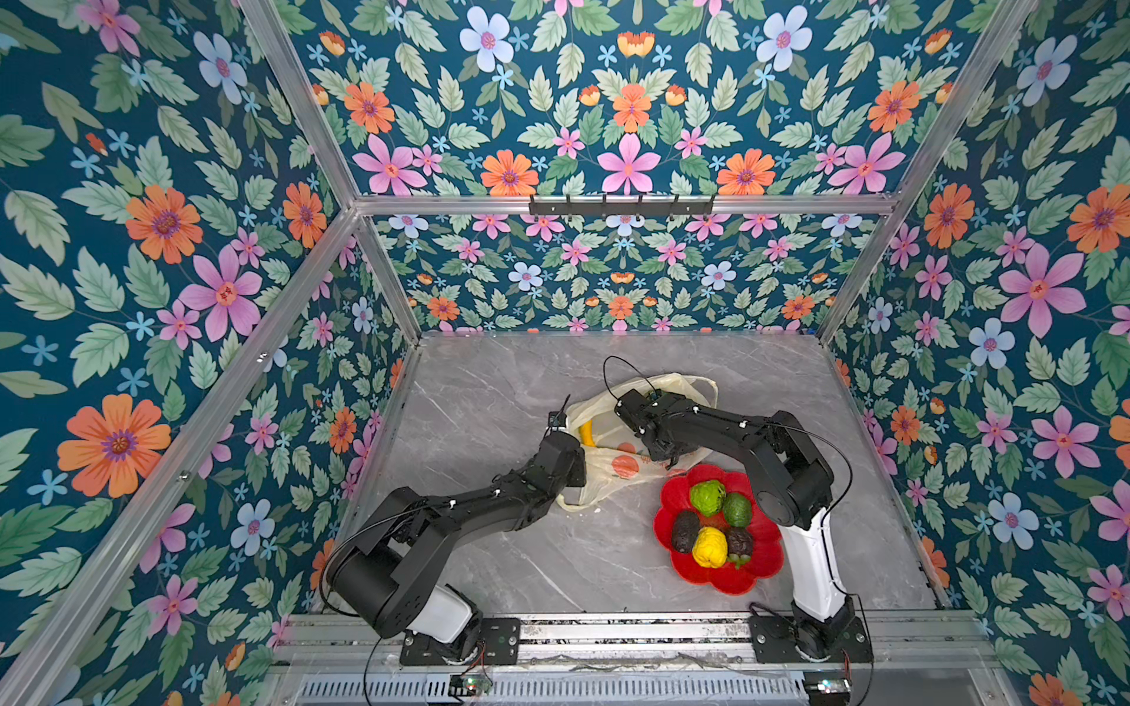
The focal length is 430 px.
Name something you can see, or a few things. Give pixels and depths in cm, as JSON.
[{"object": "black hook rail", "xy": [602, 209], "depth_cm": 92.6}, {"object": "aluminium mounting rail", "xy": [299, 639], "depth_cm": 76.8}]
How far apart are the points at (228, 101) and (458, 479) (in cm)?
76.0
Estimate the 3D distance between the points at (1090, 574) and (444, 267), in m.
1.313
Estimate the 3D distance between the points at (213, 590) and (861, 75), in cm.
135.9
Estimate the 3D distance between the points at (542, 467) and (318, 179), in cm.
73.4
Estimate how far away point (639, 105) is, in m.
0.806
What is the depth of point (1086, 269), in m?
0.605
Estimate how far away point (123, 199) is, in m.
0.518
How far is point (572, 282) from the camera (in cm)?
114.2
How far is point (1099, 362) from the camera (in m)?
0.591
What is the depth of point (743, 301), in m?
1.193
